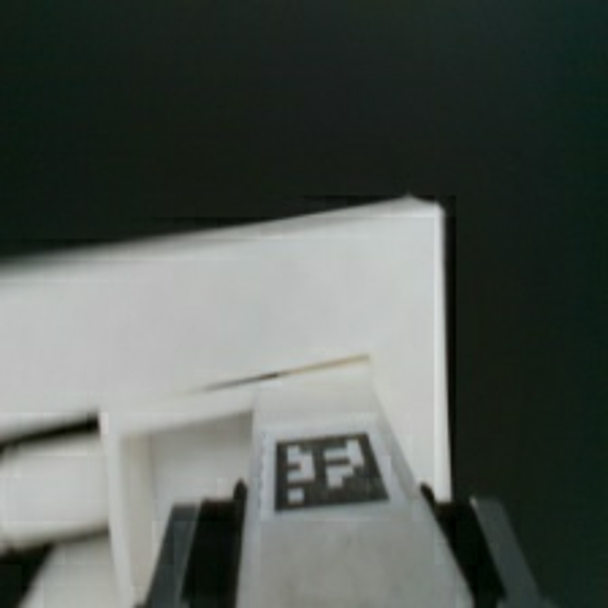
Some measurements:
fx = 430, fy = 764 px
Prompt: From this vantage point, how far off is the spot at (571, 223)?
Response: Approximately 5.7 inches.

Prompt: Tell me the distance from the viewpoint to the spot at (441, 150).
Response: Approximately 5.5 inches.

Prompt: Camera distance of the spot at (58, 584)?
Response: Approximately 5.1 inches.

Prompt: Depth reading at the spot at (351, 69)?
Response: Approximately 5.4 inches.

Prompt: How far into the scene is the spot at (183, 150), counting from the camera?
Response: Approximately 5.4 inches.

